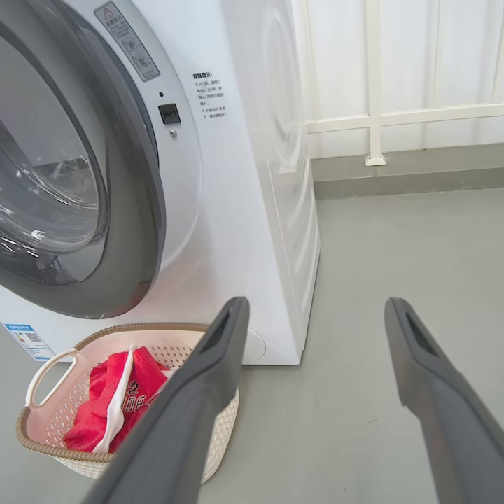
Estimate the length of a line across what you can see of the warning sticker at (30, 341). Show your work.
Physical span ~ 10.1 cm
Edge pixels: (16, 325), (47, 360)
Span in the image = sqrt((47 - 16)**2 + (360 - 325)**2) = 47 px
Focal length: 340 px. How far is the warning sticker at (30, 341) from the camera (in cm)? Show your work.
Depth = focal length * physical span / span in the image = 340 * 10.1 / 47 = 73.1 cm
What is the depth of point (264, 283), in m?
0.540
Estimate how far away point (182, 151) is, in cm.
44.4
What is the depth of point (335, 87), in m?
1.277
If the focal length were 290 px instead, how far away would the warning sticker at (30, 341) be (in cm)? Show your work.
Depth = focal length * physical span / span in the image = 290 * 10.1 / 47 = 62.3 cm
